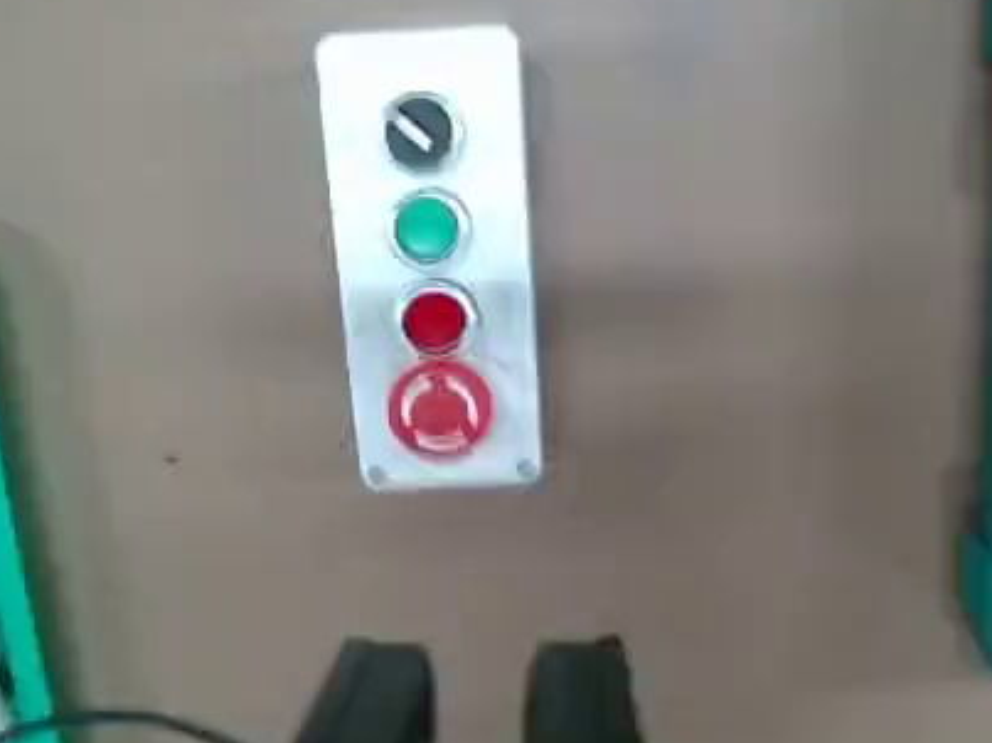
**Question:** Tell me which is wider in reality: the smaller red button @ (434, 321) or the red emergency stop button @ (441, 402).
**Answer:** red emergency stop button

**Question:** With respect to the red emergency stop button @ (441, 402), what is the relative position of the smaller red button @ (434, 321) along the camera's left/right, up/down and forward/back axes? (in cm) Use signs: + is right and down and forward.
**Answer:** -0.3, -2.9, +0.0

